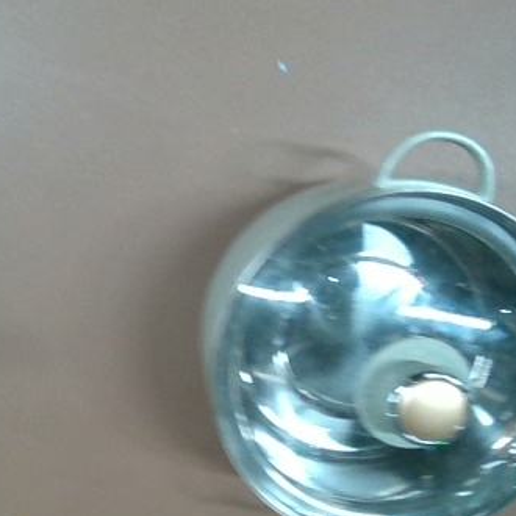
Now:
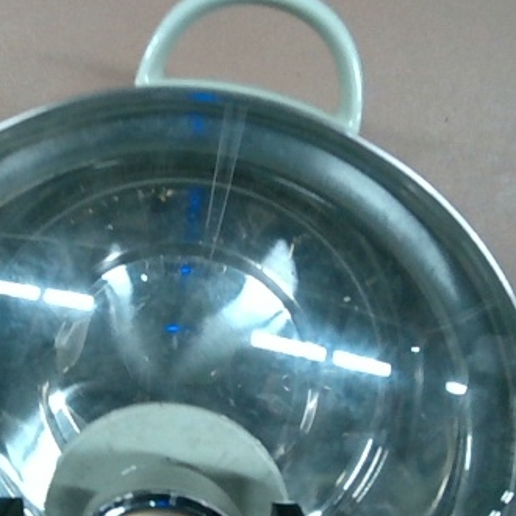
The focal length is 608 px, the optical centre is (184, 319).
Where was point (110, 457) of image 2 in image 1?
[394, 360]
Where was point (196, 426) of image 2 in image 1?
[431, 345]
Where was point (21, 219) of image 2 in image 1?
[320, 250]
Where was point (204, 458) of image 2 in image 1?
[435, 360]
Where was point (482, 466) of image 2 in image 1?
out of view
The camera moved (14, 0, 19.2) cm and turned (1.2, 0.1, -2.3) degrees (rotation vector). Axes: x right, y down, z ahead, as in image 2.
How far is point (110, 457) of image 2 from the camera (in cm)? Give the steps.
Same point in image 1: (394, 360)
Lens distortion: small
Corrected for the turn = (394, 360) rotated by (-1.2, -0.1, 2.3) degrees = (391, 381)
Shift in x = 391 - 110 = 281 px
Pixels from centre = 391 - 184 = 207 px
Depth = (focal length * move right - pixels from centre * move ahead) / shift = (608 * 14 - 207 * 19.2) / 281 = (8512 - 3974.4) / 281 = 4537.6 / 281 = 16.1 cm
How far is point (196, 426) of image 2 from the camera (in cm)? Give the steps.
Same point in image 1: (431, 345)
Lens distortion: small
Corrected for the turn = (431, 345) rotated by (-1.2, -0.1, 2.3) degrees = (429, 368)
Shift in x = 429 - 196 = 233 px
Pixels from centre = 429 - 184 = 245 px
Depth = (focal length * move right - pixels from centre * move ahead) / shift = (608 * 14 - 245 * 19.2) / 233 = (8512 - 4704) / 233 = 3808 / 233 = 16.3 cm
